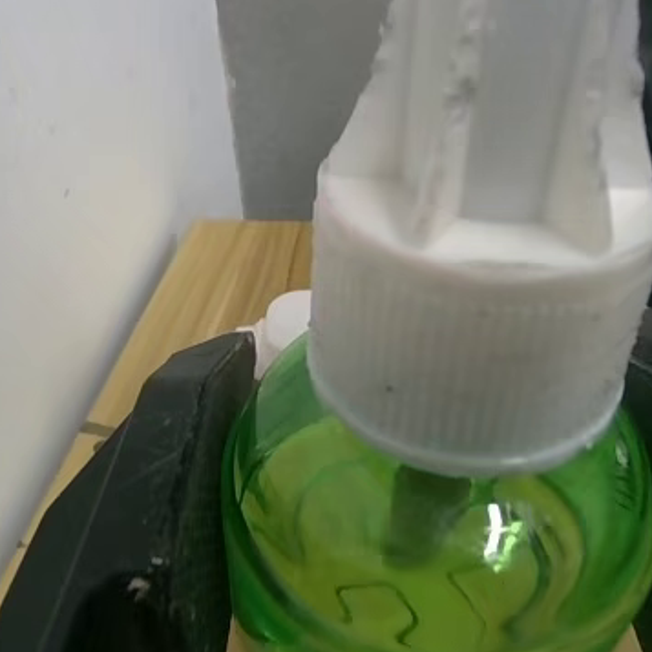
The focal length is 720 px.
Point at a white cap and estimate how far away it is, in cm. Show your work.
Location: (492, 214)
Edges: (332, 155), (651, 169)
Size in the image = sqrt((651 - 332)^2 + (169 - 155)^2) = 319 px
True size ≈ 2.6 cm
Distance = focal length * true size / size in the image = 720 * 2.6 / 319 = 5.9 cm
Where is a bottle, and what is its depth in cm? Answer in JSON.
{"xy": [444, 528], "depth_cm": 6.2}
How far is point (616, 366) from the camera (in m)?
0.06
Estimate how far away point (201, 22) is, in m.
0.66
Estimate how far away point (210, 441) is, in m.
0.07
